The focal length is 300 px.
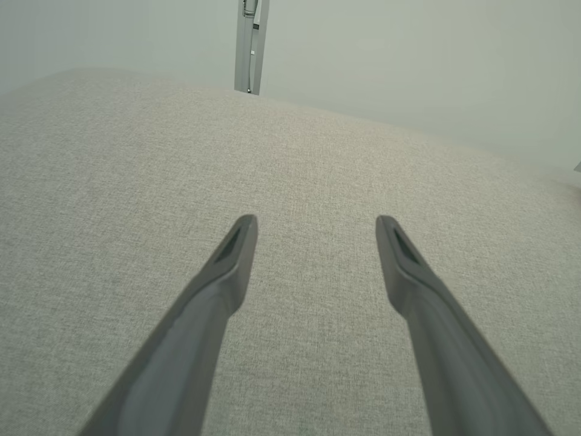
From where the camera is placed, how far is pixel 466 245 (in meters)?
0.253

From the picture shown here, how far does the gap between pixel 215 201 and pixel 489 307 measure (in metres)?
0.229

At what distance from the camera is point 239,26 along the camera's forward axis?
25.45 inches

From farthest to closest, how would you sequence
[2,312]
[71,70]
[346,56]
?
1. [346,56]
2. [71,70]
3. [2,312]

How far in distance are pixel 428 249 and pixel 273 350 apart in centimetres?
15.2

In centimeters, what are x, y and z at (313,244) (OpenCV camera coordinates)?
(1.8, 2.1, 23.0)

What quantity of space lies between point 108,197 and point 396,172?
0.900 feet

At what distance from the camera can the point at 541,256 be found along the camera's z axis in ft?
0.850

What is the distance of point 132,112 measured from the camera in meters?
0.331

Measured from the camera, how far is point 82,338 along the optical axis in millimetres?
173

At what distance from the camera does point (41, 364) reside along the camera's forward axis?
0.164m

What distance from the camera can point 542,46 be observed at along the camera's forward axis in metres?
0.587

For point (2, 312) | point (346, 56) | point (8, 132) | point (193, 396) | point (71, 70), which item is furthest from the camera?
point (346, 56)

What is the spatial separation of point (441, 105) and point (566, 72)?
0.928ft

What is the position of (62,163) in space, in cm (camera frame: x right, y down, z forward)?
(-19.4, -4.7, 25.3)

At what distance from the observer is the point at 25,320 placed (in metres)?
0.174

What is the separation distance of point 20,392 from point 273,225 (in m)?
0.176

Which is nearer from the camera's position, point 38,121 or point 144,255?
point 144,255

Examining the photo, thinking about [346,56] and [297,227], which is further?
[346,56]

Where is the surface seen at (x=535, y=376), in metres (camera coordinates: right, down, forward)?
(0.169, 0.110, 0.191)

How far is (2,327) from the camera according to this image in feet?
0.558

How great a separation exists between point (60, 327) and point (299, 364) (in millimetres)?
142

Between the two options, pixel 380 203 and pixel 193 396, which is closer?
pixel 193 396
